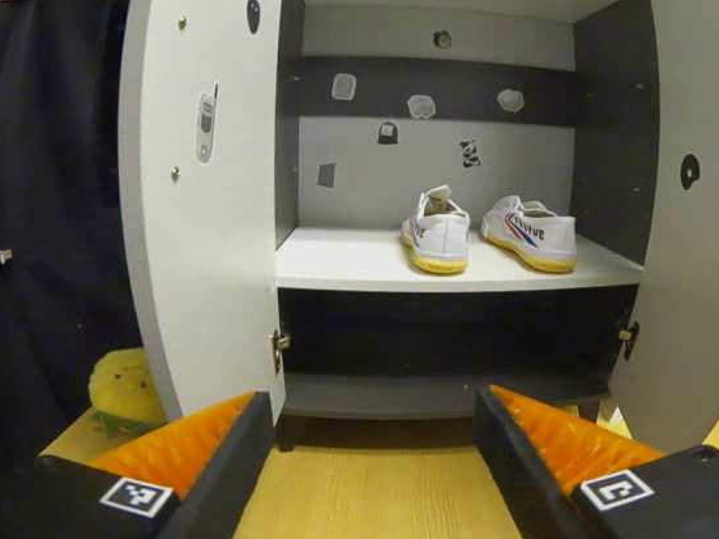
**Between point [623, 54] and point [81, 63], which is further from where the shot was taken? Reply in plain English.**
Point [81, 63] is the more distant one.

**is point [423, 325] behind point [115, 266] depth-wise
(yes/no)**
no

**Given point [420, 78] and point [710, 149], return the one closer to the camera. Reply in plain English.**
That's point [710, 149].

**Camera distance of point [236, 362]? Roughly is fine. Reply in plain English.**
Its depth is about 35 centimetres.

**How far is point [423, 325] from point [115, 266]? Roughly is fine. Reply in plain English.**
69 centimetres or so.

